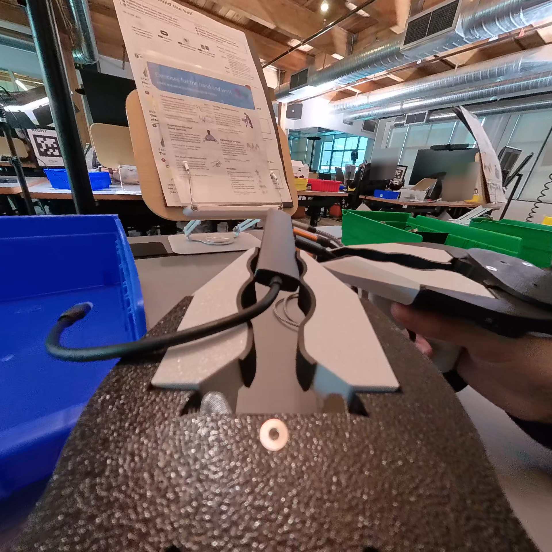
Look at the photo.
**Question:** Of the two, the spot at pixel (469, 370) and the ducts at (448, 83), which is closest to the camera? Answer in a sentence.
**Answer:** In the depth comparison of the spot at pixel (469, 370) and the ducts at (448, 83), the closer one is the spot at pixel (469, 370).

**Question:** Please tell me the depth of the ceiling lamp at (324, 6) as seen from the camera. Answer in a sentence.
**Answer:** The camera sees the ceiling lamp at (324, 6) at a depth of 3408 mm.

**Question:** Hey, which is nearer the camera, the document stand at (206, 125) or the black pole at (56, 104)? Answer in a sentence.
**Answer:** Between the document stand at (206, 125) and the black pole at (56, 104), the one closer to the camera is the document stand.

